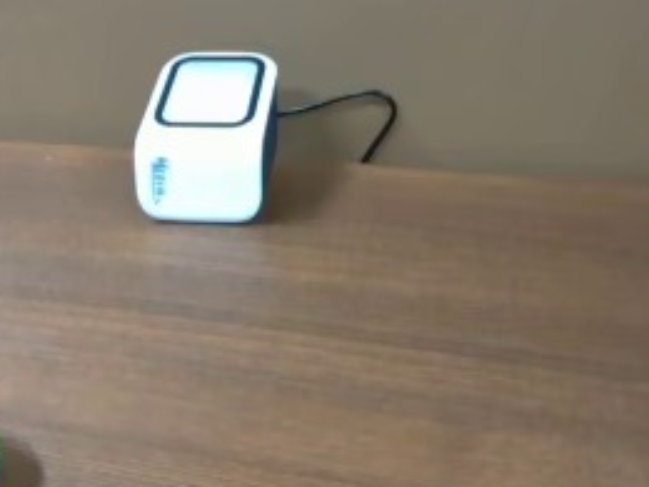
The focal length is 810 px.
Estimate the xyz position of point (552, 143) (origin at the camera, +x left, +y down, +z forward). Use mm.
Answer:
(-174, -77, 620)

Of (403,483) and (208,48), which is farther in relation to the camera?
(208,48)

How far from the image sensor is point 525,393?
398 mm

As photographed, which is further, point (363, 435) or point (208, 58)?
point (208, 58)

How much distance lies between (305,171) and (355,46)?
0.341 feet

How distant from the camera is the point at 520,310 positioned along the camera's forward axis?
1.512 ft

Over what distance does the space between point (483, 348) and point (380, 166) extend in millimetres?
262

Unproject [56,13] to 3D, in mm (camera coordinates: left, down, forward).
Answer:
(224, -192, 657)

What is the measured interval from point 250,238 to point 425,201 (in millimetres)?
132

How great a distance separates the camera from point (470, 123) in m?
0.627

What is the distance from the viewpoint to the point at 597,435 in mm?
372

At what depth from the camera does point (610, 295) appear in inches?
18.58

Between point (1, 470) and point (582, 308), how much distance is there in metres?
0.310

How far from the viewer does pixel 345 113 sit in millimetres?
645

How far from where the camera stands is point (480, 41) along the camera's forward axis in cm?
59.3

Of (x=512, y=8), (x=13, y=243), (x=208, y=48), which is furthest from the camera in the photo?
(x=208, y=48)

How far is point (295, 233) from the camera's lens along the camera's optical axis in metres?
0.544
